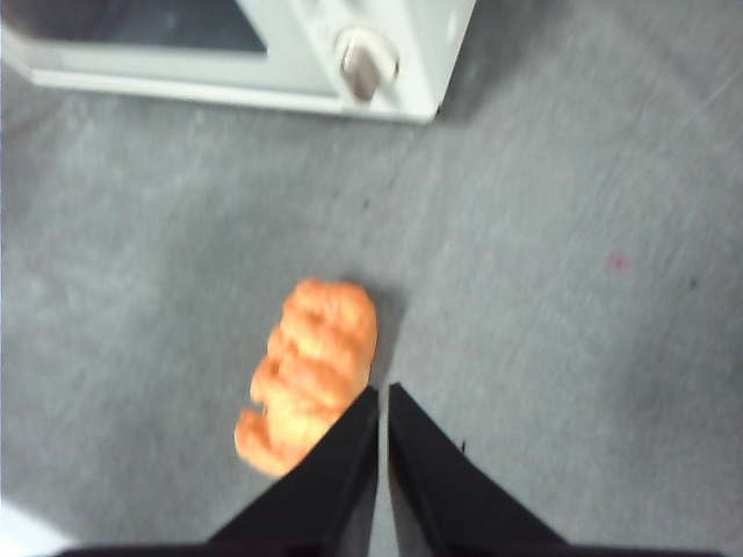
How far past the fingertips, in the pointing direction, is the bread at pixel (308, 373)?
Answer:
13.7 cm
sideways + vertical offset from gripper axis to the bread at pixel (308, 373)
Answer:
left 3.9 cm, then down 7.6 cm
